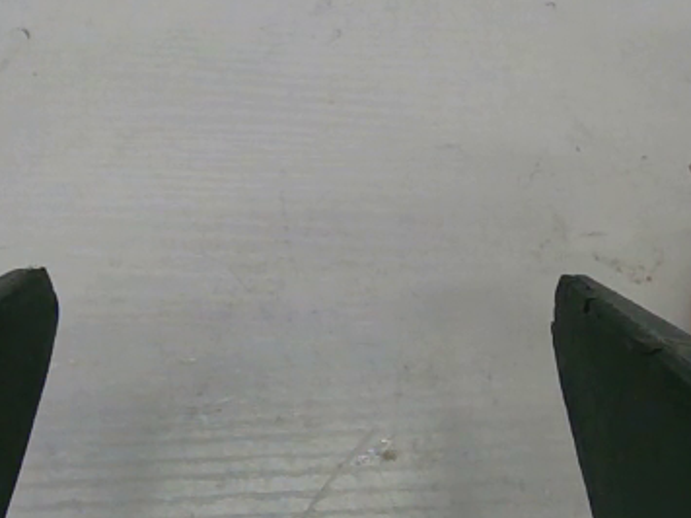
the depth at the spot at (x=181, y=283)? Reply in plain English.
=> Looking through the camera, the spot at (x=181, y=283) is about 0.216 m away.
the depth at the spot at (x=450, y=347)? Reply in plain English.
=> Looking through the camera, the spot at (x=450, y=347) is about 0.214 m away.
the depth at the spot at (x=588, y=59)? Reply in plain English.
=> Looking through the camera, the spot at (x=588, y=59) is about 0.252 m away.
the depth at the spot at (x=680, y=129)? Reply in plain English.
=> Looking through the camera, the spot at (x=680, y=129) is about 0.245 m away.
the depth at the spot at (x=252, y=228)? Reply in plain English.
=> Looking through the camera, the spot at (x=252, y=228) is about 0.223 m away.
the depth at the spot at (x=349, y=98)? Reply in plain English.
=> Looking through the camera, the spot at (x=349, y=98) is about 0.241 m away.
